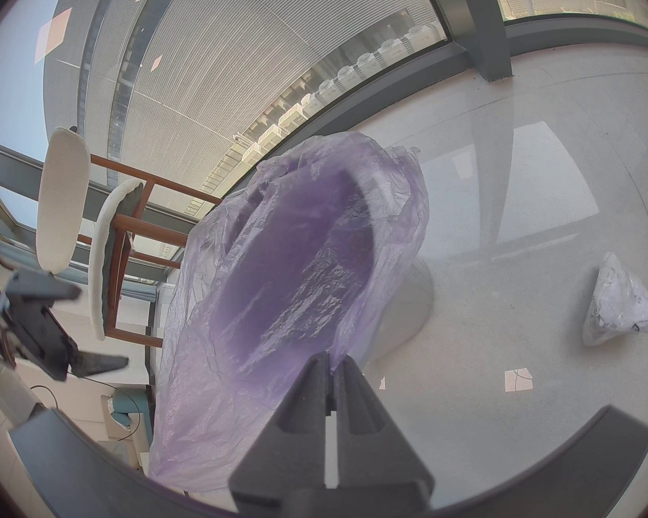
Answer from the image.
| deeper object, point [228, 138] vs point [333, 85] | point [228, 138] |
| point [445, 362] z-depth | 10 inches |
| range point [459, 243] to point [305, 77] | 22 inches |
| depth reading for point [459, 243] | 11 inches |
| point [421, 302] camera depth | 11 inches |
